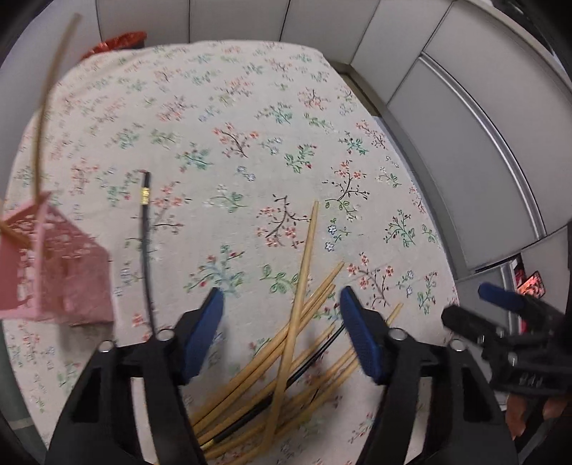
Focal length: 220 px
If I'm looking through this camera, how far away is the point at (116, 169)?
Around 0.187 meters

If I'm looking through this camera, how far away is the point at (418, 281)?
Around 0.206 meters

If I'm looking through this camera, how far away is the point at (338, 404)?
Around 0.149 meters

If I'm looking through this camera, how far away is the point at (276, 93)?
Around 0.272 meters

